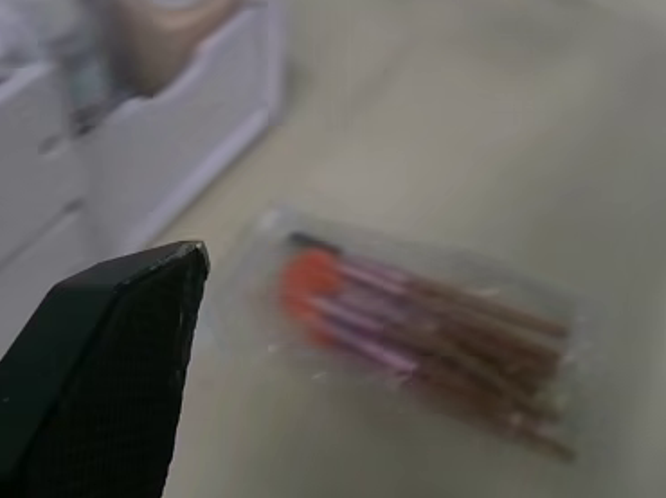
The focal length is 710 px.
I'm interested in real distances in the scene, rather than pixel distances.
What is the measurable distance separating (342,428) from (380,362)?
2.8cm

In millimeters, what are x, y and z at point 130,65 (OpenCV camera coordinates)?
(-77, -70, 273)

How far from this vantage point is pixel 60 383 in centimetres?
6.5

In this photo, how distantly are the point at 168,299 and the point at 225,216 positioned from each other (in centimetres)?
21.3

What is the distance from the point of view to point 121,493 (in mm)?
75

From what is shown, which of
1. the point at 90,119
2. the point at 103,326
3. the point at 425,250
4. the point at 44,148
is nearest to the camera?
the point at 103,326

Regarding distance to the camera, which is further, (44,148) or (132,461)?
(44,148)

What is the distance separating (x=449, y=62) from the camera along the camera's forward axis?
37.3 centimetres

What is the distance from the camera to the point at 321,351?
0.266 meters

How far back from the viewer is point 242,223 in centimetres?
29.8

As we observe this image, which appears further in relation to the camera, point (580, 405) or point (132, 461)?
point (580, 405)

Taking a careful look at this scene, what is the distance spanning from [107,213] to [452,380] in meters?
0.137

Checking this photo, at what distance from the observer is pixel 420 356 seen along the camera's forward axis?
0.264 m

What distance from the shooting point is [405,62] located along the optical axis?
0.369 meters

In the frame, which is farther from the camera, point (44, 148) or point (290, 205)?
point (290, 205)

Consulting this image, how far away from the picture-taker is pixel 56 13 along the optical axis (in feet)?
0.683

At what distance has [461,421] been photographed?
0.834ft

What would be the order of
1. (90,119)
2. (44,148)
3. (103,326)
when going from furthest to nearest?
1. (90,119)
2. (44,148)
3. (103,326)

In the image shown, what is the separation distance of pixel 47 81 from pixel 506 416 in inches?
7.27

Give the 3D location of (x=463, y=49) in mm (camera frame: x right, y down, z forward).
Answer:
(71, -110, 380)

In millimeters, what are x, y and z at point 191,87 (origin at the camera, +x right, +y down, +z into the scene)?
(-52, -60, 263)

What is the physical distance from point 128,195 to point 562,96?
0.230 metres
